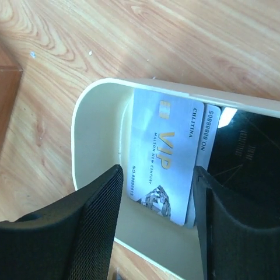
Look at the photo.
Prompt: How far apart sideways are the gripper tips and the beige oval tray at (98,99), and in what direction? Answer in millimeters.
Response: 40 millimeters to the left

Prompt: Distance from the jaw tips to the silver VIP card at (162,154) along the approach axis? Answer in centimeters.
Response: 2.2 centimeters

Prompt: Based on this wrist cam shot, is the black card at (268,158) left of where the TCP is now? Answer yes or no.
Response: no

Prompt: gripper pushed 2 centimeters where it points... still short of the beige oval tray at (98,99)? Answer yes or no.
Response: yes

